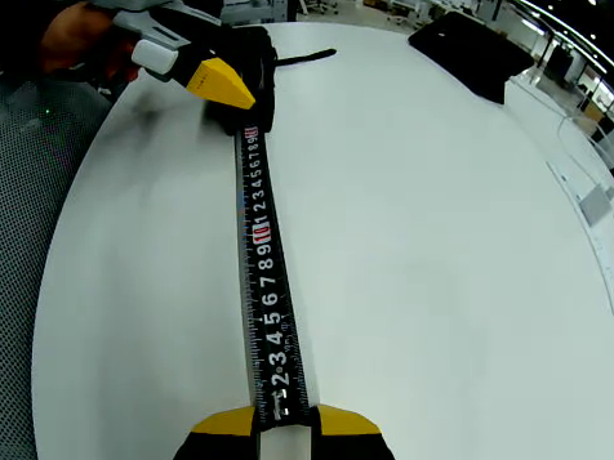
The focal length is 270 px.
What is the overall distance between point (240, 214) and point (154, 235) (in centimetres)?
6.0

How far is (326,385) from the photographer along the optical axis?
0.119 meters

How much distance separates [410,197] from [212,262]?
5.56 inches

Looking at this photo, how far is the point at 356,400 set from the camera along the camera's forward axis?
0.116 meters

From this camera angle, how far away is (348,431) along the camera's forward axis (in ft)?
0.240

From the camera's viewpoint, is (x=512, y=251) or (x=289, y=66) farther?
(x=289, y=66)

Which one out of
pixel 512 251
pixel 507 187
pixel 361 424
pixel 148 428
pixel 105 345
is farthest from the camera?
pixel 507 187

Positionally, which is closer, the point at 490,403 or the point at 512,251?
the point at 490,403

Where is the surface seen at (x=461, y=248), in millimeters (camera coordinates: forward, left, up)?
(168, -107, -9)

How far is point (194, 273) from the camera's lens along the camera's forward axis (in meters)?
0.147

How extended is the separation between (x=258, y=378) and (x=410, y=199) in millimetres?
153

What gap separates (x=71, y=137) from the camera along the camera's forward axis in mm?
214

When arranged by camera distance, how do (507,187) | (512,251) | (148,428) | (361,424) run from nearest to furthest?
(361,424)
(148,428)
(512,251)
(507,187)

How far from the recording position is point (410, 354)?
129 millimetres

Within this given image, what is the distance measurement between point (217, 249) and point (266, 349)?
7.1 cm

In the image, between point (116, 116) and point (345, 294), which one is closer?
point (345, 294)

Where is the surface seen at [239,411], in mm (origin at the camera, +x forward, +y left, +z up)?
(84, 25, -68)

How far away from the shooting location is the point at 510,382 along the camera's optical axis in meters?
0.120

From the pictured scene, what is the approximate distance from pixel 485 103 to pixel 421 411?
39.5cm

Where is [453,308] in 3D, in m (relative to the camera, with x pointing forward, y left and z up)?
(0.145, -0.091, -0.045)

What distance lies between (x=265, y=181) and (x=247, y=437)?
0.145 meters

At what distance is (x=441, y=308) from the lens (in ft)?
0.474

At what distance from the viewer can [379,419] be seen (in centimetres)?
11.1
